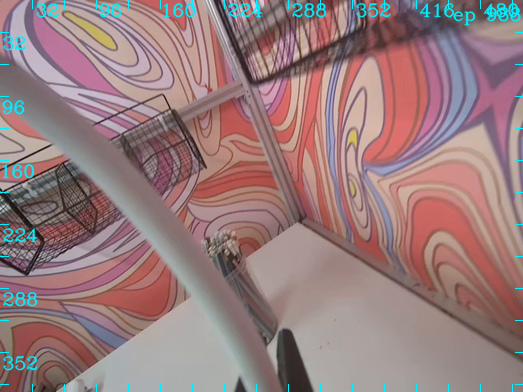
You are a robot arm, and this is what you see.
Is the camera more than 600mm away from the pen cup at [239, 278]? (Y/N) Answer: N
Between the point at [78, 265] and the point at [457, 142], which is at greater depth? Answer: The point at [78, 265]
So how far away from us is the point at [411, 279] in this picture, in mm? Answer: 484mm
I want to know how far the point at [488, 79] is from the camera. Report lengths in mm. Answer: 259mm
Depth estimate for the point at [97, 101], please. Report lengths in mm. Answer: 591mm
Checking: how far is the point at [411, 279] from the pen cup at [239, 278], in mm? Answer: 302mm
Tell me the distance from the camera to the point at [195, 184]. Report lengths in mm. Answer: 705mm
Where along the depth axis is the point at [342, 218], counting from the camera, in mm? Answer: 626mm
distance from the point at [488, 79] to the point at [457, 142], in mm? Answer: 75mm
